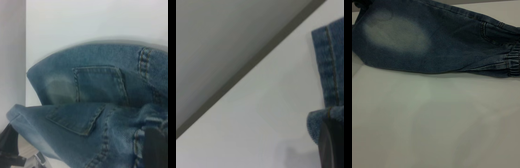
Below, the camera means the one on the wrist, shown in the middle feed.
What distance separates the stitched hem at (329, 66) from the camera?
about 21.6 cm
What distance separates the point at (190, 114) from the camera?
about 31.5 cm
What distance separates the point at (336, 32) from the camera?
about 21.5 cm
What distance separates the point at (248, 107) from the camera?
about 26.1 cm
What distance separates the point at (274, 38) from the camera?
about 27.9 cm
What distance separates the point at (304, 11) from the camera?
about 26.6 cm
